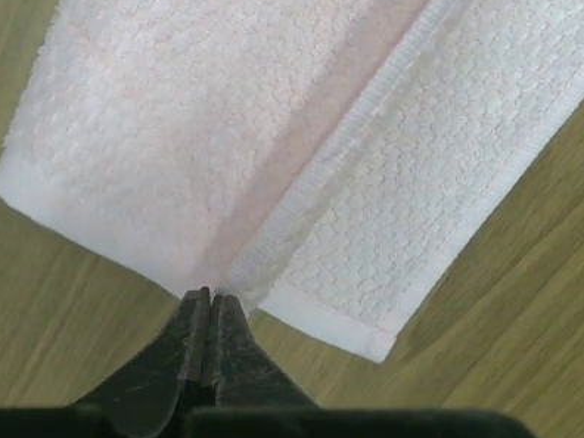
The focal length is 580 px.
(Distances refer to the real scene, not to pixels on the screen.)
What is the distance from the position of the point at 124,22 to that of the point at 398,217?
0.328 ft

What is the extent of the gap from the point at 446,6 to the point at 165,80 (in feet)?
0.261

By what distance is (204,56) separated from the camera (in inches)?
6.39

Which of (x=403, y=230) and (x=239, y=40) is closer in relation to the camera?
(x=239, y=40)

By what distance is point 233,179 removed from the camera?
0.175 meters

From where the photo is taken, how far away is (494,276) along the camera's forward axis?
0.197m

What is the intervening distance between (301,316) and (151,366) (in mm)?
107

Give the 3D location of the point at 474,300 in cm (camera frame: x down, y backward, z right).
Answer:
(2.8, -20.0, 6.1)

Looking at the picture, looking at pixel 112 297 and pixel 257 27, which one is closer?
pixel 257 27

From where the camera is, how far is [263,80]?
16.6 cm

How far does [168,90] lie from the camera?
0.165 m

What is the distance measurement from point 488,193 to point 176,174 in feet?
0.318

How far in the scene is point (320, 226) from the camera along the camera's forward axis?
0.183 m

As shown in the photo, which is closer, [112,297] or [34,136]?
[34,136]

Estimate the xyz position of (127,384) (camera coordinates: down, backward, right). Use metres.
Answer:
(0.025, -0.084, -0.025)

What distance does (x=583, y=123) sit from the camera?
7.10 inches

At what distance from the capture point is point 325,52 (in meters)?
0.164

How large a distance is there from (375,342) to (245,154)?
3.19 inches

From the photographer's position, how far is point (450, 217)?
18.7 cm

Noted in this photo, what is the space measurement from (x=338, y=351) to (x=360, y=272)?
33mm

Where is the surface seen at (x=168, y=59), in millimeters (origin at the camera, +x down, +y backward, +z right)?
(-45, -162, -35)
